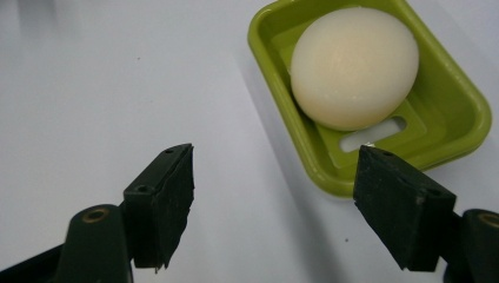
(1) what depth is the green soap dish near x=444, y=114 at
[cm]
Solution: approx. 14.0 centimetres
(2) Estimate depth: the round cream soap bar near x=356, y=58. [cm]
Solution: approx. 12.9 centimetres
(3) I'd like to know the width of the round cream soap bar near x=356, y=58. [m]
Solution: approx. 0.068 metres
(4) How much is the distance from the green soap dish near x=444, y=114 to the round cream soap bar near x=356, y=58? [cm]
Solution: approx. 6.1 centimetres
